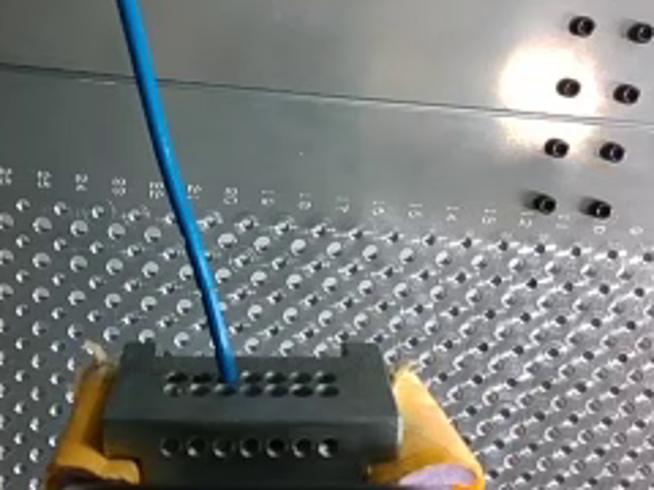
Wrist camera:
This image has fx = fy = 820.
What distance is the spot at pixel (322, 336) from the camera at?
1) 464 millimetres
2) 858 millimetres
1
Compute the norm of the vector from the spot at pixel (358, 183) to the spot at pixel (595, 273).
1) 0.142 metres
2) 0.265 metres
1
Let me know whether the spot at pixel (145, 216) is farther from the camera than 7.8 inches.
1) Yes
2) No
1
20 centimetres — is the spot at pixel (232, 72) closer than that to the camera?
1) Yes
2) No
2
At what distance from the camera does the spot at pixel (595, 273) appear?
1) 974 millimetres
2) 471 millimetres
2
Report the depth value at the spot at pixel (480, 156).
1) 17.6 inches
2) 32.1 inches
1
